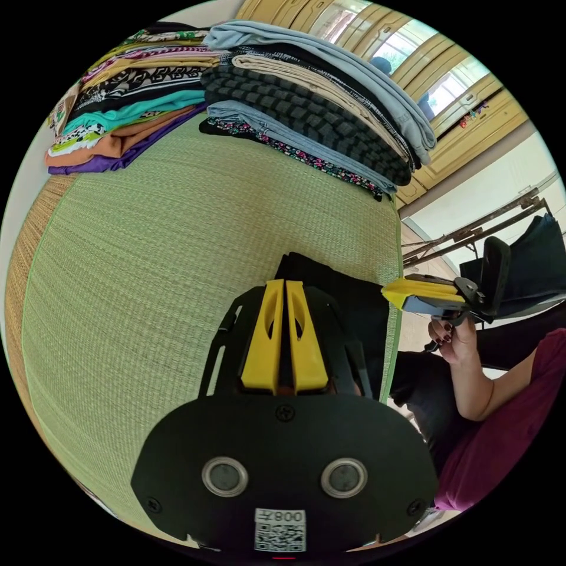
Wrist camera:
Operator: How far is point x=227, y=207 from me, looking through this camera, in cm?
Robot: Roughly 24.0 cm.
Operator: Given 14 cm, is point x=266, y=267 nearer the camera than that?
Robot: No
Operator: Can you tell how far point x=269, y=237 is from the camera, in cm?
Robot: Approximately 25.0 cm.
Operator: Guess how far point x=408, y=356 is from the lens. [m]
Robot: 0.413 m or so.
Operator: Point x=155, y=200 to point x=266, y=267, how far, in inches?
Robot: Straight line: 9.0 in.
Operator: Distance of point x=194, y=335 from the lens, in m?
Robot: Estimated at 0.192 m.
